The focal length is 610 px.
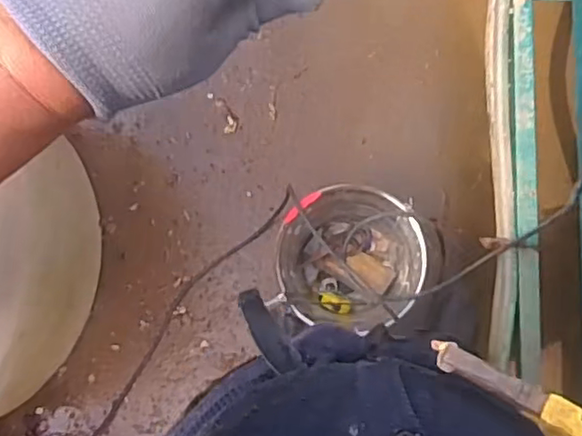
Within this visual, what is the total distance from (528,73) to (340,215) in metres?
0.497

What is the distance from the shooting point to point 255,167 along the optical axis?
1577 millimetres

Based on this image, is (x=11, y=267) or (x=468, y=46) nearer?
(x=11, y=267)

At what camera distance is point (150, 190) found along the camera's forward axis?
1581 millimetres

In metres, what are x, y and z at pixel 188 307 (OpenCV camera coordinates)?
(-0.262, 0.228, 1.544)

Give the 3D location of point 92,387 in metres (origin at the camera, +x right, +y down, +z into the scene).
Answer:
(-0.499, 0.427, 1.529)

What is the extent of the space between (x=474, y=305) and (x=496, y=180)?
359mm

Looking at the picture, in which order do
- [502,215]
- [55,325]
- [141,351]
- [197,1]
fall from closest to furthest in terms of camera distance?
[197,1], [502,215], [55,325], [141,351]

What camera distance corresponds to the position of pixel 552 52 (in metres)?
1.461

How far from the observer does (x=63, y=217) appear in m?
1.319

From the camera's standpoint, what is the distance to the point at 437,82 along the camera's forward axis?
1569 mm

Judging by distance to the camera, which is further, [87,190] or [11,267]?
[87,190]

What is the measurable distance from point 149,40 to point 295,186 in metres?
1.354

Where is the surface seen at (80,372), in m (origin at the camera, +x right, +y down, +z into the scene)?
(-0.532, 0.391, 1.534)

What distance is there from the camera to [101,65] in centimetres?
23.4

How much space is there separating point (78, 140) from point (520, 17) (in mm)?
1106

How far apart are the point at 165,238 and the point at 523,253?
2.852ft

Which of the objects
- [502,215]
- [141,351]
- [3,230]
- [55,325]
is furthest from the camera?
[141,351]

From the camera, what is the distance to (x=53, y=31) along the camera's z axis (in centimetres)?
22.7

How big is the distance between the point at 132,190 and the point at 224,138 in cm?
27.8

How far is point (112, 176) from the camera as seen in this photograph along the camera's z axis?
1.588 metres

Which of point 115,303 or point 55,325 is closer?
point 55,325

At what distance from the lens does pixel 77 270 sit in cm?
146.0
